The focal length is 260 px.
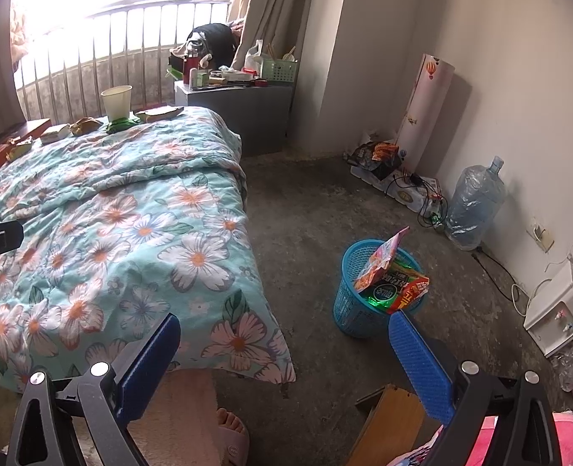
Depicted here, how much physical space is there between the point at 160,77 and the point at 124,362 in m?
2.62

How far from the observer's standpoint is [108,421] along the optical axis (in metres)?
0.04

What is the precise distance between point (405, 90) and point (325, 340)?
5.154 ft

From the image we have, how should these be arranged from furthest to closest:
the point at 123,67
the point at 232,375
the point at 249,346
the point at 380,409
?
the point at 123,67 → the point at 232,375 → the point at 380,409 → the point at 249,346

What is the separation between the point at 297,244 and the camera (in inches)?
38.88

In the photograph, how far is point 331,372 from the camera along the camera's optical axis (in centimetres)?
64.9

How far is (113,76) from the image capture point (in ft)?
5.35

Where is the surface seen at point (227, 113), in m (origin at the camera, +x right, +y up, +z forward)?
(-0.286, 0.589, 1.157)

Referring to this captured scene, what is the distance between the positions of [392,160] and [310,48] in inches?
30.85

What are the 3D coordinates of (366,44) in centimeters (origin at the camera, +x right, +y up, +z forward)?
(44.4, 103.6, 110.2)

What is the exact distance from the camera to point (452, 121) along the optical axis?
1.18 meters

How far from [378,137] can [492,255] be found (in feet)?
3.41

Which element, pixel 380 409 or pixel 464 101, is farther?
pixel 464 101

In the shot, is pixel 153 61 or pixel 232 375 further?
pixel 153 61

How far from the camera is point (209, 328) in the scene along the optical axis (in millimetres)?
212

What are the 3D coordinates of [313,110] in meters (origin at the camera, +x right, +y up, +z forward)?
(0.152, 0.688, 1.338)

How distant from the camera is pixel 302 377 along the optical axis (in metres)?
0.63

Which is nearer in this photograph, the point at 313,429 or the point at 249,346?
the point at 249,346

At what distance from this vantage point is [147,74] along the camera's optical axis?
1.81 meters

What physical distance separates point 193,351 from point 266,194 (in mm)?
1028

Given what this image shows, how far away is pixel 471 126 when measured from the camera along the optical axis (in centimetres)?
109.1

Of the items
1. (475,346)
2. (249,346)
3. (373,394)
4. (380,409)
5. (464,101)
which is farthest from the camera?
(464,101)

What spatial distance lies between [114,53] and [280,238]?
2.25 meters
